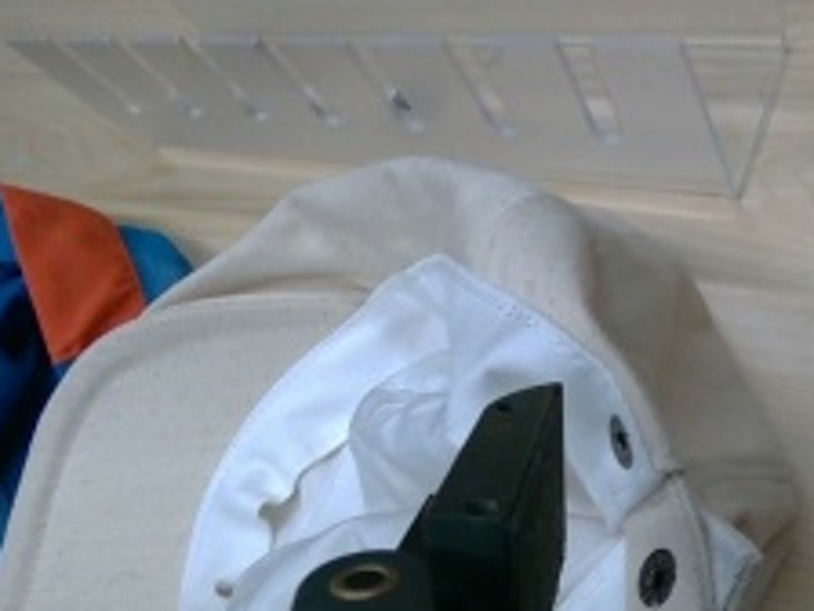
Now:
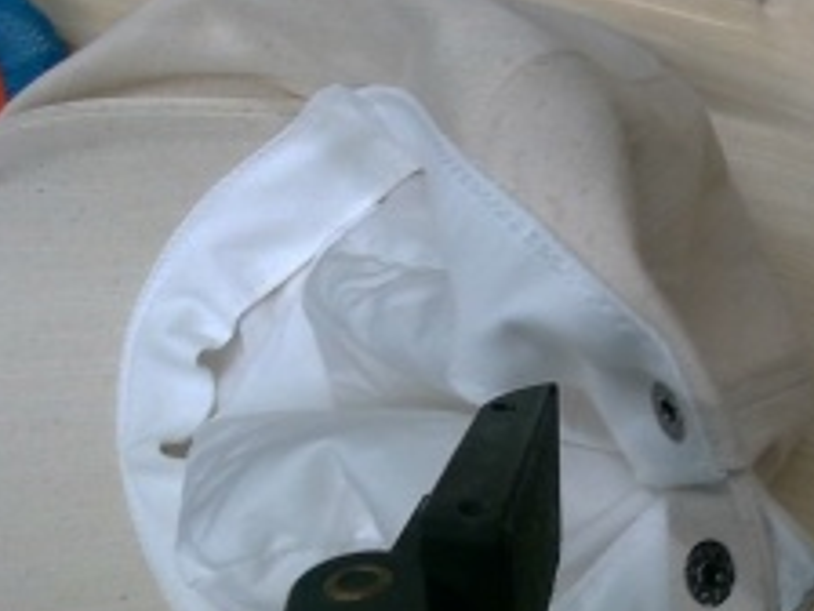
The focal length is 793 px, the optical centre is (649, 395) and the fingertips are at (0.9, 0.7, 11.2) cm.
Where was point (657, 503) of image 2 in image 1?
[621, 540]
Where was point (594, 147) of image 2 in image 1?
[561, 244]
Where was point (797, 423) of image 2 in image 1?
[773, 510]
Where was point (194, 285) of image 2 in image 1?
[266, 450]
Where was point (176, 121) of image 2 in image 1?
[269, 313]
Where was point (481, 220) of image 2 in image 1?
[477, 309]
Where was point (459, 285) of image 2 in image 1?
[453, 360]
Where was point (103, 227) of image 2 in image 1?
[201, 403]
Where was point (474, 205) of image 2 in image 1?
[473, 302]
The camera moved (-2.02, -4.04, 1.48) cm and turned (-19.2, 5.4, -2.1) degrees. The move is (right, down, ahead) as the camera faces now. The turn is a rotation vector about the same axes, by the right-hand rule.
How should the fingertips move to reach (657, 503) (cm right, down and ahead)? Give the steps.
Same point in image 1: (621, 540)
Lens distortion: small
Corrected for the turn = (621, 540) rotated by (19.2, -5.4, 2.1) degrees = (545, 269)
Disparity in y = 269 - 503 = -234 px
Pixels from centre = 269 - 395 = -126 px
Depth = (focal length · move down - pixels from centre · move ahead) / disparity = (793 · (-4.04) - (-126) · 1.48) / (-234) = (-3203.72 - (-186.48)) / (-234) = -3017.24 / (-234) = 12.9 cm
Right of the camera = (x - centre x) · depth / focal length = (657 - 649) · 12.9 / 793 = 0.1 cm
Down from the camera = (y - centre y) · depth / focal length = (503 - 395) · 12.9 / 793 = 1.8 cm
From the fingertips = (right, down, depth) - fingertips = (0.1, 1.8, 12.9) - (0.9, 0.7, 11.2) = (-0.8, 1.1, 1.7) cm
Would the fingertips close on that exact spot? maybe
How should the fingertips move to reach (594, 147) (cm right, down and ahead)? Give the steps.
Same point in image 1: (561, 244)
Lens distortion: small
Corrected for the turn = (561, 244) rotated by (19.2, -5.4, 2.1) degrees = (478, -73)
Disparity in y = -73 - 147 = -220 px
Pixels from centre = -73 - 395 = -468 px
Depth = (focal length · move down - pixels from centre · move ahead) / disparity = (793 · (-4.04) - (-468) · 1.48) / (-220) = (-3203.72 - (-692.64)) / (-220) = -2511.08 / (-220) = 11.4 cm
Right of the camera = (x - centre x) · depth / focal length = (594 - 649) · 11.4 / 793 = -0.8 cm
Down from the camera = (y - centre y) · depth / focal length = (147 - 395) · 11.4 / 793 = -3.6 cm
From the fingertips = (right, down, depth) - fingertips = (-0.8, -3.6, 11.4) - (0.9, 0.7, 11.2) = (-1.7, -4.3, 0.2) cm
Would the fingertips close on that exact spot? no
